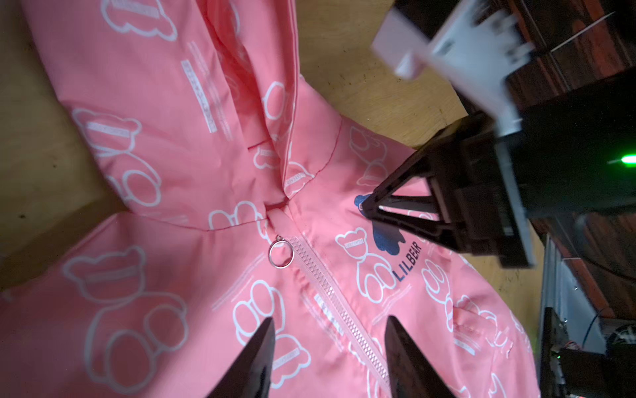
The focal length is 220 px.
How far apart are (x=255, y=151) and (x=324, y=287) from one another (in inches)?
4.53

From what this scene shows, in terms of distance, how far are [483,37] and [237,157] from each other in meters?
0.160

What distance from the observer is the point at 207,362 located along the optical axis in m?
0.122

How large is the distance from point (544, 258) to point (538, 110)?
0.570 metres

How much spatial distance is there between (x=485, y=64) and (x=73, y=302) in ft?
0.747

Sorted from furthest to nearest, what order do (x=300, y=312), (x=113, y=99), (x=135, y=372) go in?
(x=300, y=312), (x=113, y=99), (x=135, y=372)

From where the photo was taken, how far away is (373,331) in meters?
0.182

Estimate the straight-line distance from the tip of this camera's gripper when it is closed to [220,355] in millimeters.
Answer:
75

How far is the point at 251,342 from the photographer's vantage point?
7.8 cm

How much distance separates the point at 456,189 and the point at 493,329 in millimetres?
236

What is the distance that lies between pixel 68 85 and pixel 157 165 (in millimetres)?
55

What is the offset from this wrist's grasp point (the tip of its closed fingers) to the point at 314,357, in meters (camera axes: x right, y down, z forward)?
(-0.004, 0.058, 0.066)

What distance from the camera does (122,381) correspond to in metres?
0.099

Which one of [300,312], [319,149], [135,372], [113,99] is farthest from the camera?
[319,149]

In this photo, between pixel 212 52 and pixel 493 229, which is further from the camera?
pixel 212 52

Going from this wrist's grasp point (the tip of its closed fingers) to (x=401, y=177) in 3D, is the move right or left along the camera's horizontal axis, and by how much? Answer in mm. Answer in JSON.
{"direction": "right", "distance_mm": 54}

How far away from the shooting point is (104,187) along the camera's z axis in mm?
141

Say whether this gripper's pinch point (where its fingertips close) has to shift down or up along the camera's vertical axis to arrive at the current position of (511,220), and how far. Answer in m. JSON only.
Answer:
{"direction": "up", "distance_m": 0.041}

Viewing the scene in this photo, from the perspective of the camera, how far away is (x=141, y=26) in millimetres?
120

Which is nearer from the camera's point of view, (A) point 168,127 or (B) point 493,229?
(B) point 493,229

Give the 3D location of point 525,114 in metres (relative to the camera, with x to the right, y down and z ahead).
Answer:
(0.113, -0.043, 0.122)

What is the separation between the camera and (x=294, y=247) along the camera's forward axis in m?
0.177

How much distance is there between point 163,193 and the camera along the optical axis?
135mm

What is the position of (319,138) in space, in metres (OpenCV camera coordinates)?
(-0.001, -0.048, 0.189)

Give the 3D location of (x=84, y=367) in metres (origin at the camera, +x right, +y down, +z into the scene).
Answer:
(-0.102, 0.069, 0.096)

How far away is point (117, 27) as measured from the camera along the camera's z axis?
0.383 ft

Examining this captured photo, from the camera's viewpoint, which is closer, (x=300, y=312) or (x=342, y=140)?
(x=300, y=312)
